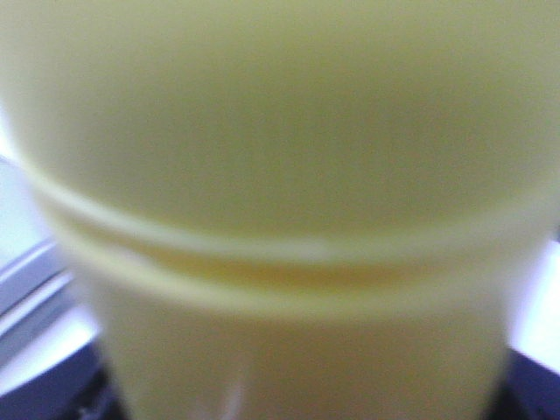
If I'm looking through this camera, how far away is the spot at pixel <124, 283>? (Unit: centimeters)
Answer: The camera is 13.7 centimeters from the spot at pixel <124, 283>.
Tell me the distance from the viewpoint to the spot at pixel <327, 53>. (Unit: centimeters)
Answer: Its depth is about 14.8 centimeters.
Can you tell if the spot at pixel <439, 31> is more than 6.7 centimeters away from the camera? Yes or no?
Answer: yes
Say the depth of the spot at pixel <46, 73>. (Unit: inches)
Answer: The depth is 6.0 inches.
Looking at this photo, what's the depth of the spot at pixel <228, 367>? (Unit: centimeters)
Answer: It's 7.4 centimeters away.
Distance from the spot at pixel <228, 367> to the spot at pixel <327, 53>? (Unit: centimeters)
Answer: Close to 11.1 centimeters.
